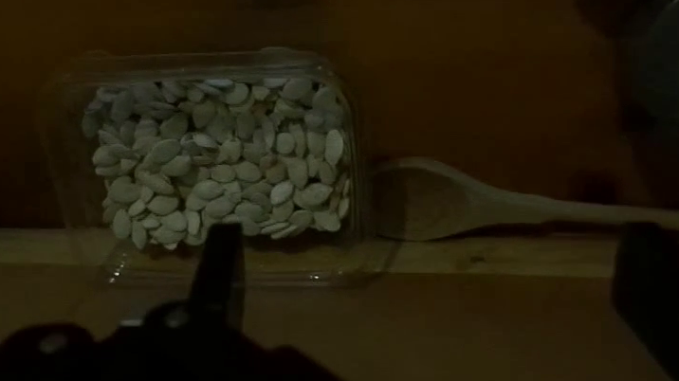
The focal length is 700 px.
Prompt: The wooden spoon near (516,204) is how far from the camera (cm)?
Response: I'd estimate 43.8cm.

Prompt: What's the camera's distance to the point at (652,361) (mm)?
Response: 362mm or so.

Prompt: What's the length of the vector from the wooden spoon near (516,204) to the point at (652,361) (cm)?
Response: Somewhere around 11.8cm.

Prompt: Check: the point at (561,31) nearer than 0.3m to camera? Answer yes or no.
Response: No

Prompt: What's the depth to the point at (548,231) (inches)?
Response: The depth is 17.6in.

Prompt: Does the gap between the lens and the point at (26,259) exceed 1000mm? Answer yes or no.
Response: No

